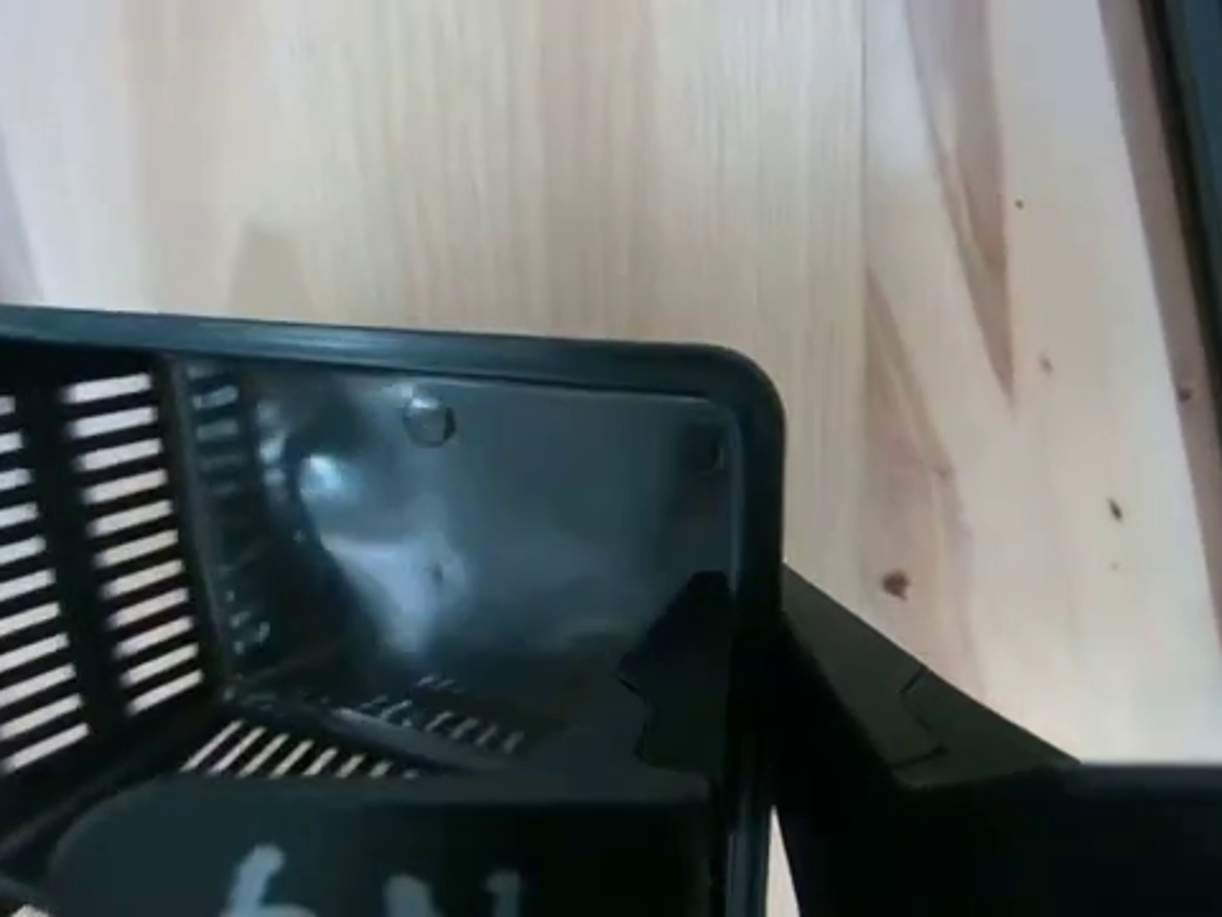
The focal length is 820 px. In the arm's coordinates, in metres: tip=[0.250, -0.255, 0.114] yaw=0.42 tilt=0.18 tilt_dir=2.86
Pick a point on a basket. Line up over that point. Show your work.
Basket: at (332, 571)
Where the gripper would land: (732, 600)
Error right in the picture: about -0.093 m
Error up in the picture: about -0.024 m (measured in the arm's xy plane; from this camera angle, the point appears above the landing spot)
Picture right, in the arm's axes = (cos(yaw), sin(yaw)) = (cos(0.42), sin(0.42)) = (0.913, 0.408)
Picture up, in the arm's axes = (-sin(yaw), cos(yaw)) = (-0.408, 0.913)
Move = error right * picture right + error up * picture up = -0.093 * (0.913, 0.408) + (-0.024) * (-0.408, 0.913) = (-0.075, -0.060) m
Goal = tip + move = (0.250, -0.255) + (-0.075, -0.060) = (0.175, -0.315) m
Length of the move = sqrt((-0.075)^2 + (-0.060)^2) = 0.096 m
Lined up before moving (within 0.02 m)? 0.096 >= 0.02, so no
